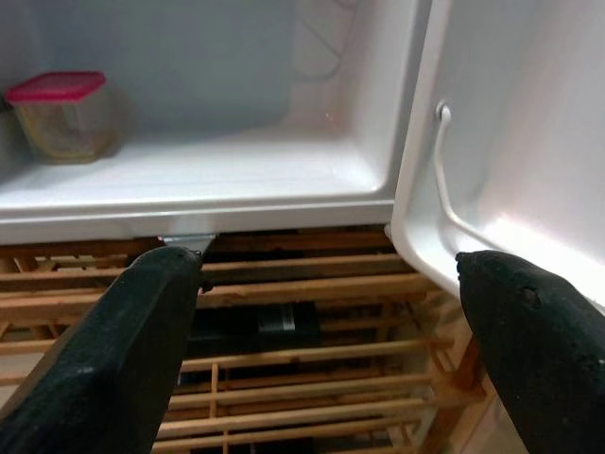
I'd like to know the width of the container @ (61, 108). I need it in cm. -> 8.2 cm
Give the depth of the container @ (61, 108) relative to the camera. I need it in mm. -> 342 mm
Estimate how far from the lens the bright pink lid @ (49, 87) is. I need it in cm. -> 35.0 cm
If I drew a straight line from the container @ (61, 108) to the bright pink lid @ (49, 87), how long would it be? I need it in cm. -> 2.9 cm
